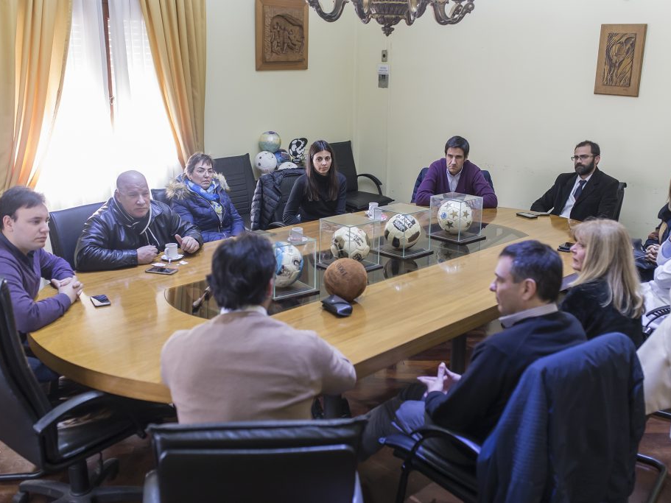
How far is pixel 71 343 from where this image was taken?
257 centimetres

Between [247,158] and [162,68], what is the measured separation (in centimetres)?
111

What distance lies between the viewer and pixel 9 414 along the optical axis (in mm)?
2338

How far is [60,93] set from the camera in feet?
16.3

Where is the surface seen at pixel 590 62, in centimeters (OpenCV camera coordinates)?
(205, -153, 545)

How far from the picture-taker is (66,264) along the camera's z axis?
3.23 meters

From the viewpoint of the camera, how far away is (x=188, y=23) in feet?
18.3

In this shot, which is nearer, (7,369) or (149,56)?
(7,369)

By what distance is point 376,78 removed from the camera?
7.00 metres

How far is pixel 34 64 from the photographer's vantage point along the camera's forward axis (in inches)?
189

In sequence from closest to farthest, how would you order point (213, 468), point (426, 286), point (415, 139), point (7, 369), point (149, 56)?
point (213, 468), point (7, 369), point (426, 286), point (149, 56), point (415, 139)

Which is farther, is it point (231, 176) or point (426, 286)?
point (231, 176)

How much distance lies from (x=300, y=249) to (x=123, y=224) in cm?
100

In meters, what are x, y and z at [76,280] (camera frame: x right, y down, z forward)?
(-1.15, 0.13, 3.04)

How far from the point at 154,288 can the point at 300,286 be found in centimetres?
67

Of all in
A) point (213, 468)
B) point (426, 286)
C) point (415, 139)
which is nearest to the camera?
point (213, 468)

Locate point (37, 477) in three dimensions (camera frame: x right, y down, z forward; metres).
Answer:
(-1.29, 0.98, 2.96)

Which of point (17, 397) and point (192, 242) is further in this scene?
point (192, 242)

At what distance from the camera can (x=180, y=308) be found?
2.92 metres

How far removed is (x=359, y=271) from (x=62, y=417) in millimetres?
1272

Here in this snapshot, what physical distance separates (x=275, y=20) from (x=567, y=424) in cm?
511

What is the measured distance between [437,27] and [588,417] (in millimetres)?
5050

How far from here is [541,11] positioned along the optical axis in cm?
563
